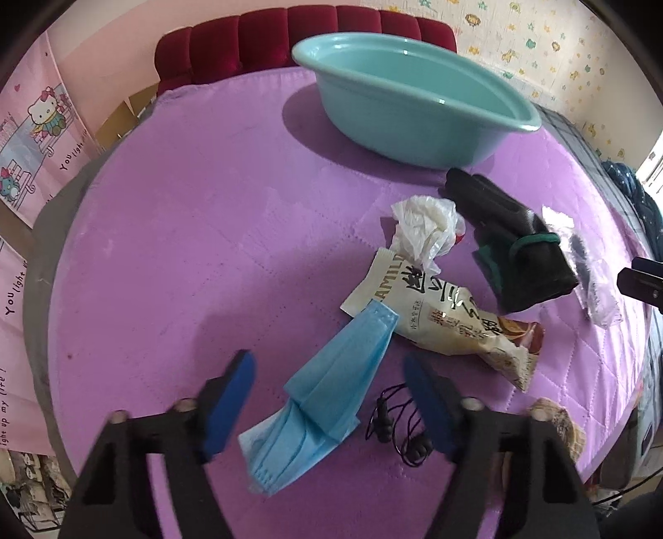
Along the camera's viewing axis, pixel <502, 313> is 16.5 centimeters out.
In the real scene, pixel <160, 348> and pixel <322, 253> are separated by 13.4 centimeters, point to point.
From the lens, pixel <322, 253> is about 17.9 centimeters away.
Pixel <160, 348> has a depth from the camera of 14.6 centimeters.
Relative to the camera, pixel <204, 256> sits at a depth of 17.5 centimeters.
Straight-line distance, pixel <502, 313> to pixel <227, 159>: 28.4 centimeters.
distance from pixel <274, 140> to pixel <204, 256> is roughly 14.7 centimeters
